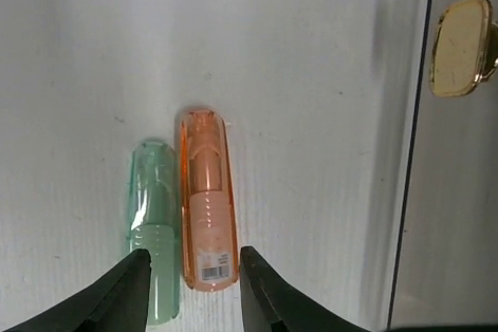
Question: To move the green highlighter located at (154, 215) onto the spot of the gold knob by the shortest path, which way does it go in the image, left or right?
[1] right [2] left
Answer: 1

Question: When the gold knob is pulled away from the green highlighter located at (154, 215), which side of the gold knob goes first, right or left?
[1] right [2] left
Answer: 1

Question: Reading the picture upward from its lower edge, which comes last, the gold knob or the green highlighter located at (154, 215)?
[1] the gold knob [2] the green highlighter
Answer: 1

